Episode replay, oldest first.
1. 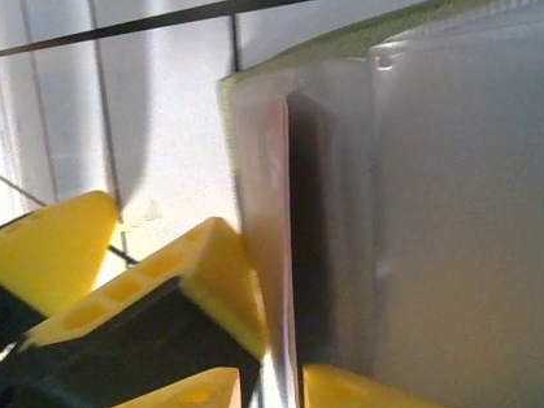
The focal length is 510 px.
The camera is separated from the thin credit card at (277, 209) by 12.4 cm.
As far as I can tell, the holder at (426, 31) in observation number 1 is 9.2 cm from the camera.
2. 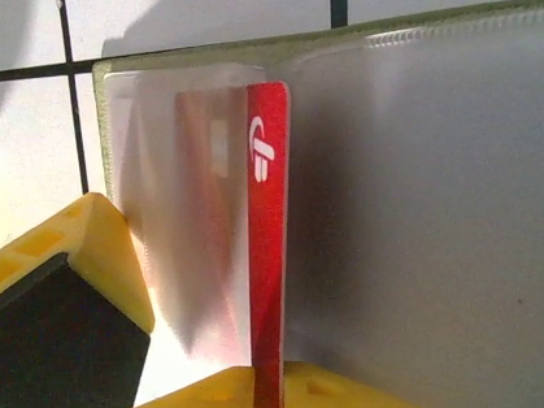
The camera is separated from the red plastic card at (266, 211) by 8.1 cm.
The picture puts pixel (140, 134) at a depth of 14.9 cm.
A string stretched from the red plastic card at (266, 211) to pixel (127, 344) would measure 6.7 cm.
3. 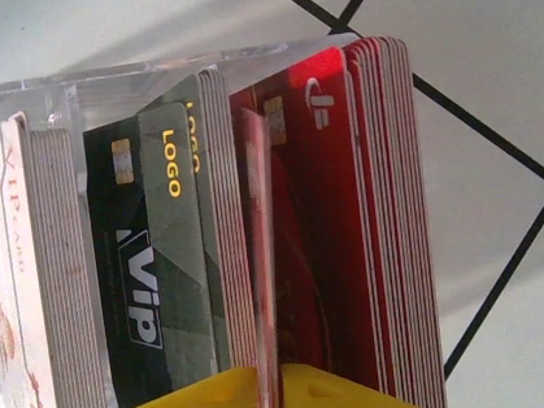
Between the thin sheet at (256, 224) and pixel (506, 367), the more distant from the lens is pixel (506, 367).
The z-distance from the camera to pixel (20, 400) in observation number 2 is 10.3 cm.
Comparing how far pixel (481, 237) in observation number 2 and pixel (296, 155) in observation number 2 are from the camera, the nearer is pixel (481, 237) in observation number 2.
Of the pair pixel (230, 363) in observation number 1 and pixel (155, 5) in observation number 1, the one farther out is pixel (155, 5) in observation number 1.
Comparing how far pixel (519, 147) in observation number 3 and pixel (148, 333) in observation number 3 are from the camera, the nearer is pixel (148, 333) in observation number 3.
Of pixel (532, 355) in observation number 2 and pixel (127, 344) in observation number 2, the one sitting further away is pixel (127, 344) in observation number 2.
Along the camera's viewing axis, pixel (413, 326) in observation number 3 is 9.9 cm out.
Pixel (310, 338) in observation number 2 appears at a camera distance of 12.6 cm.
